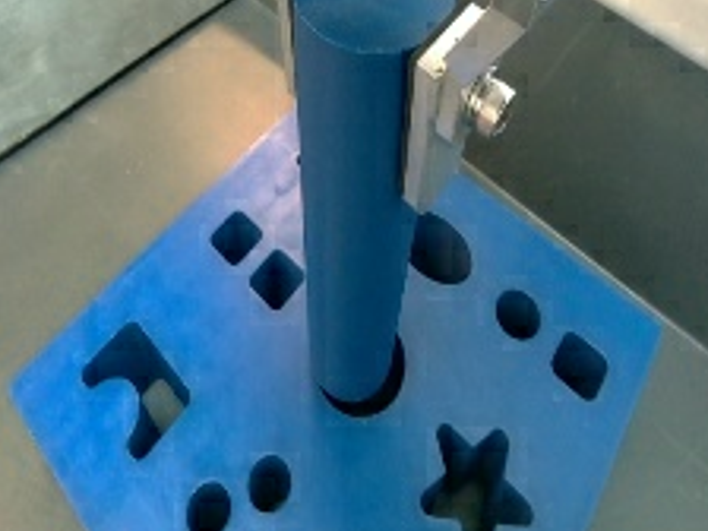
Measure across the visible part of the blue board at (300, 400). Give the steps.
Physical size ≈ 24.6 cm
Edge pixels: (84, 317), (591, 512)
Size in the image = sqrt((591 - 84)^2 + (512 - 317)^2) = 543 px
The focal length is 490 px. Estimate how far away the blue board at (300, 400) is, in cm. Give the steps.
Distance from the camera = focal length * physical size / size in the image = 490 * 24.6 / 543 = 22.2 cm
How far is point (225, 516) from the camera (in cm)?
22.3
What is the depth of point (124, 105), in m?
0.402
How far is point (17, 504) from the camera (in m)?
0.254
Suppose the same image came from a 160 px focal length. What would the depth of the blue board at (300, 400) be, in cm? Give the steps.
Distance from the camera = focal length * physical size / size in the image = 160 * 24.6 / 543 = 7.2 cm
